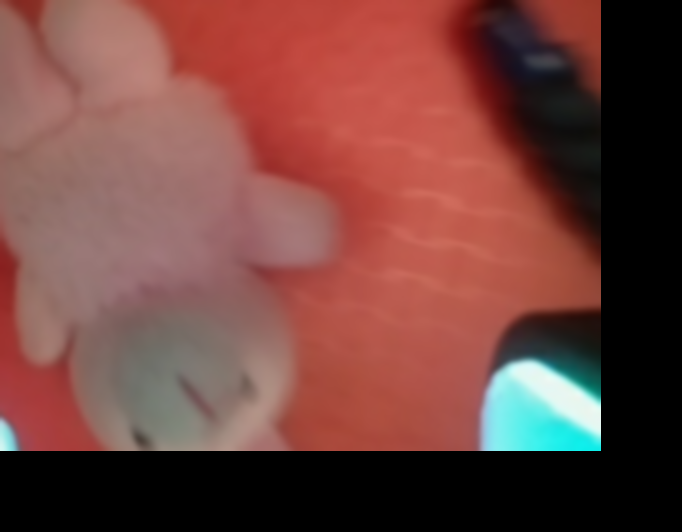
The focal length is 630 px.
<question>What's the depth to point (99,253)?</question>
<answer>8.3 cm</answer>
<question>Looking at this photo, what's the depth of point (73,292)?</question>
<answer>8.4 cm</answer>
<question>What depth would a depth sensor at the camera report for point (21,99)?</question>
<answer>7.9 cm</answer>
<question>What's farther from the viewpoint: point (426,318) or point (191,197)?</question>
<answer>point (426,318)</answer>
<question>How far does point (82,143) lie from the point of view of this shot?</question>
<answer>8.1 cm</answer>
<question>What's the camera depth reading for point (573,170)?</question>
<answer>11.0 cm</answer>
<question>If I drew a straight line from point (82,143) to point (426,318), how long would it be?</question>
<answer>7.1 cm</answer>
